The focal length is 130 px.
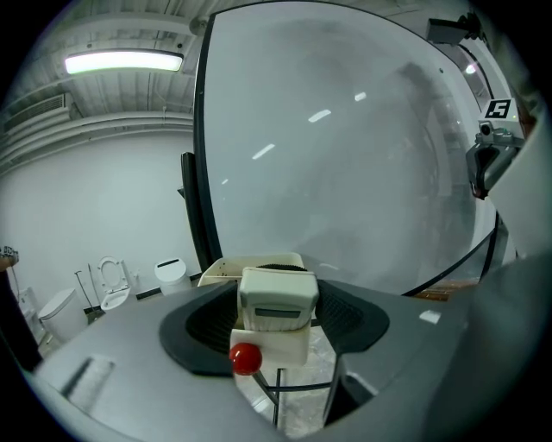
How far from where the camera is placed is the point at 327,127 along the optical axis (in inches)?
6.52

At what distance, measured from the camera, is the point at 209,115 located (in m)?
0.169

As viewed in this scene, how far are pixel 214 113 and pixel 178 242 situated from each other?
2.285 meters

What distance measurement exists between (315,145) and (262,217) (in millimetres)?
132

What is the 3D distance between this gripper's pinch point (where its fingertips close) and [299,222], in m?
0.099

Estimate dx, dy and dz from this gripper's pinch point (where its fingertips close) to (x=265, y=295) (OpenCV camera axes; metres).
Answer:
(-0.014, -0.011, -0.044)

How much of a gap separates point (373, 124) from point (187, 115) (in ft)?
8.154

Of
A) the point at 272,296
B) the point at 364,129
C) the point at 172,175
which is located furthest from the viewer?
the point at 172,175

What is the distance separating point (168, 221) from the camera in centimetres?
173.2

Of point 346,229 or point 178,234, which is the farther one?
point 178,234

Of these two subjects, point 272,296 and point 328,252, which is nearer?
point 272,296

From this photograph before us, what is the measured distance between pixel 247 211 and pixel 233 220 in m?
0.027

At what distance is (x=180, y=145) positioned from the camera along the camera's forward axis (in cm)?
180.0

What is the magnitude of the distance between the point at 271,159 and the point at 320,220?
11.6cm

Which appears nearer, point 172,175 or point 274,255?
point 274,255

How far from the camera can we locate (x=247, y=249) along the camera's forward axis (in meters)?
0.201

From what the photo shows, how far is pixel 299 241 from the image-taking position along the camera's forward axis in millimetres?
195

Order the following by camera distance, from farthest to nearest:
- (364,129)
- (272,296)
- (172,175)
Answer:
(172,175), (364,129), (272,296)

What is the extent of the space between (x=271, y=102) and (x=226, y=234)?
0.731ft

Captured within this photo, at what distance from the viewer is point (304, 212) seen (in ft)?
0.618

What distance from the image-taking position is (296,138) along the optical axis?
17.2 centimetres

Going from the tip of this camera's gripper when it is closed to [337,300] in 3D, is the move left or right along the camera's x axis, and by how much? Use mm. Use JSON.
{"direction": "right", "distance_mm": 26}

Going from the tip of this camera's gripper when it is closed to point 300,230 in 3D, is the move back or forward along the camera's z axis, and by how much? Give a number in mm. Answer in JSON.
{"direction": "forward", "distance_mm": 83}

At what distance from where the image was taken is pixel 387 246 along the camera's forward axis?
0.187 metres

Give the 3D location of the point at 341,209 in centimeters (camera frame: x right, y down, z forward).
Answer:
(10.1, -1.6, 18.4)

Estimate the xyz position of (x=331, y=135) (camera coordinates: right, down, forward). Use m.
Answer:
(0.085, -0.128, 0.167)

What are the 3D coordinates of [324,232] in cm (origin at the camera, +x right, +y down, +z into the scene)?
(7.6, 2.0, 19.2)
